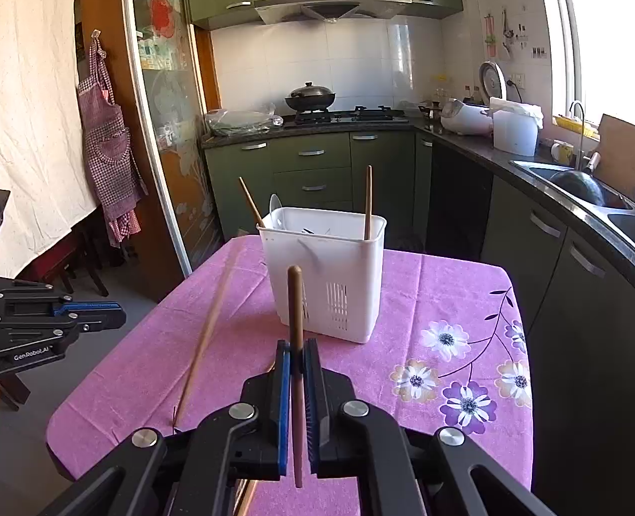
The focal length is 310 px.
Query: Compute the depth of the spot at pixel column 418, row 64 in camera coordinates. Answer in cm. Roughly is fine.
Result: approx. 190 cm
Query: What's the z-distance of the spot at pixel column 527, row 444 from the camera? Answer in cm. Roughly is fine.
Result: approx. 23 cm
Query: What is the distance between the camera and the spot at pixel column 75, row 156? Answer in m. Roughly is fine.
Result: approx. 0.98 m
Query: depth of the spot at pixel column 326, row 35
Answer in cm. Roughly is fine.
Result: approx. 180 cm
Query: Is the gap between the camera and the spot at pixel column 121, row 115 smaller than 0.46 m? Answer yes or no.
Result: no
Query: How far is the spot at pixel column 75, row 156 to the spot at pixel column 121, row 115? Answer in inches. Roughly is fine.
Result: approx. 11 in
